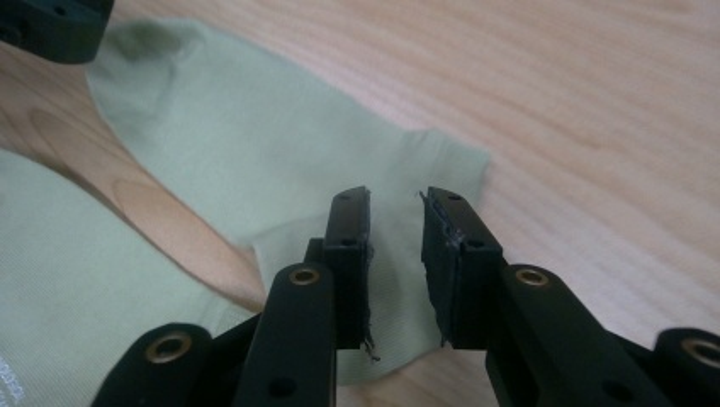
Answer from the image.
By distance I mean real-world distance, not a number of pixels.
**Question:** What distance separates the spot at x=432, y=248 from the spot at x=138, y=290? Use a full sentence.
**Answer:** The straight-line distance between the spot at x=432, y=248 and the spot at x=138, y=290 is 108 mm.

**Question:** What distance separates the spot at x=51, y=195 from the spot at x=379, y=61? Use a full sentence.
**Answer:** The straight-line distance between the spot at x=51, y=195 and the spot at x=379, y=61 is 148 mm.

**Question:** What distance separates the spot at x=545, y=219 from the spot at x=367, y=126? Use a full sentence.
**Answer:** The straight-line distance between the spot at x=545, y=219 and the spot at x=367, y=126 is 79 mm.

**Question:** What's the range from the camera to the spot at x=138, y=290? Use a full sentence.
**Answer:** Measured from the camera, the spot at x=138, y=290 is 132 mm away.

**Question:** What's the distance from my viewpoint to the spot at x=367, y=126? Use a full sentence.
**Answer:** The depth of the spot at x=367, y=126 is 155 mm.

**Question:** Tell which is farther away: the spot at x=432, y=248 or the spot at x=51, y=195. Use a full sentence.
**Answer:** Of the spot at x=432, y=248 and the spot at x=51, y=195, the one sitting further away is the spot at x=51, y=195.

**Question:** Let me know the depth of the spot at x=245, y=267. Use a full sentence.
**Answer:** The image puts the spot at x=245, y=267 at a depth of 135 mm.

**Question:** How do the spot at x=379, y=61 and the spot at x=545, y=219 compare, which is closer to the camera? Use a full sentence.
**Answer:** Depth-wise, of the spot at x=379, y=61 and the spot at x=545, y=219, the nearer is the spot at x=545, y=219.

